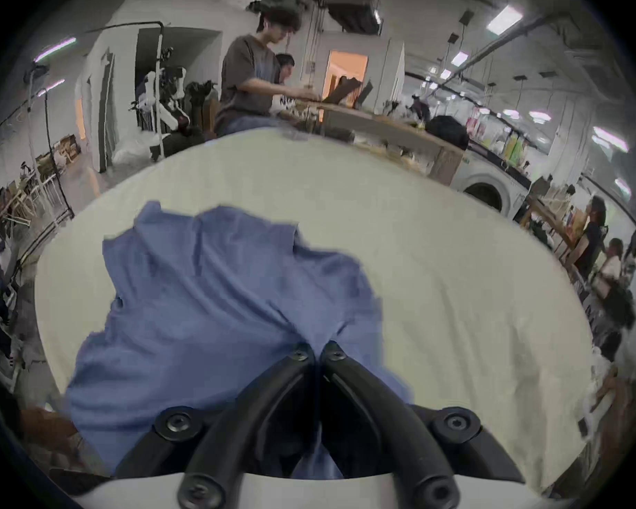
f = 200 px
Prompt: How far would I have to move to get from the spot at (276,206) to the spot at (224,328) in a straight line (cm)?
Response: about 23.8 cm

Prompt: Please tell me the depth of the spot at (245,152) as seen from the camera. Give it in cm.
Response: about 53.5 cm

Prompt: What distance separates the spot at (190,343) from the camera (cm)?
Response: about 13.3 cm

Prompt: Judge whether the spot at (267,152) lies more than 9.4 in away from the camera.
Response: yes

